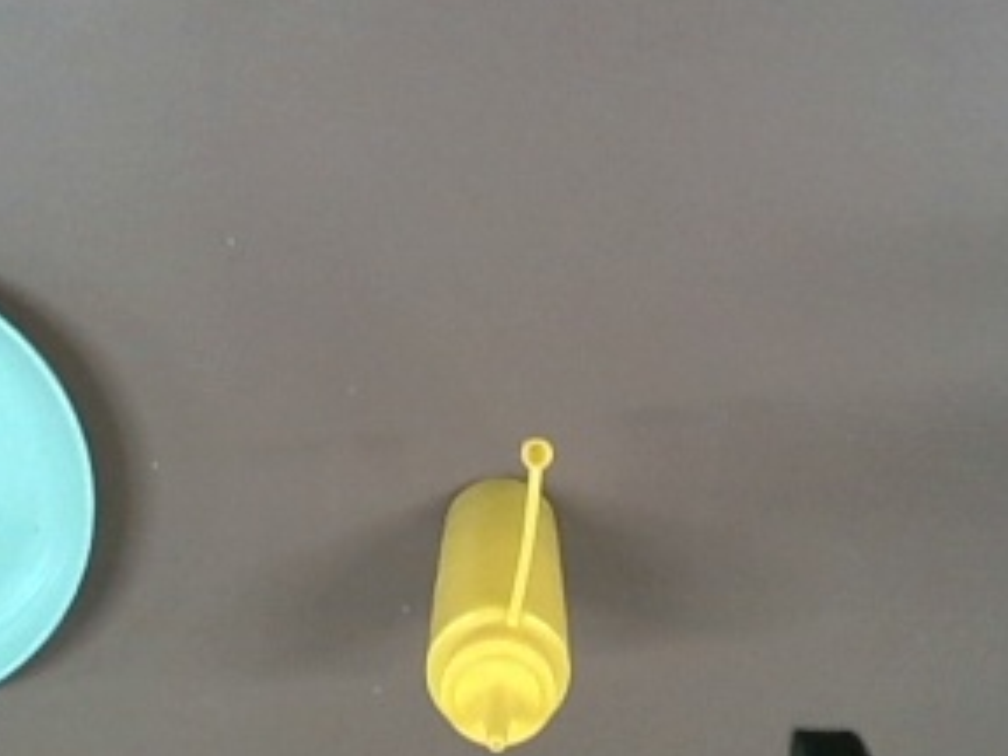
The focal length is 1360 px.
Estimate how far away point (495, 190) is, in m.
0.559
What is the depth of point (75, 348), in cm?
57.1
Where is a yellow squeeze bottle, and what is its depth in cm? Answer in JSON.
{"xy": [498, 628], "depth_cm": 44.7}
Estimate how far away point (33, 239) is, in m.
0.563
